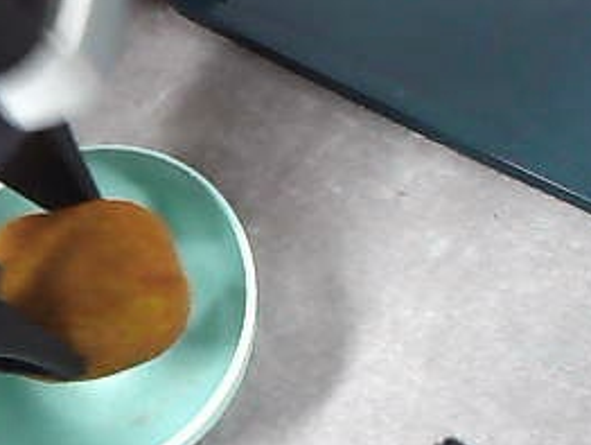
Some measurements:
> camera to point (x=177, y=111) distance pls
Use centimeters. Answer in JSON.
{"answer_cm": 42.2}
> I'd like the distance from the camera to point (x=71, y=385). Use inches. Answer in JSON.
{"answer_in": 14.8}
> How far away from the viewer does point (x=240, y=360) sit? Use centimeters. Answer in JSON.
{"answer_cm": 31.7}
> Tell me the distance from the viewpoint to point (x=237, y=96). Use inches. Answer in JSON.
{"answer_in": 16.5}
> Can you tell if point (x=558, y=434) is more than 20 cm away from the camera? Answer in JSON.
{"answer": true}
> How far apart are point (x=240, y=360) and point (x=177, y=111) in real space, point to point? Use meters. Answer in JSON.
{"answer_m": 0.141}
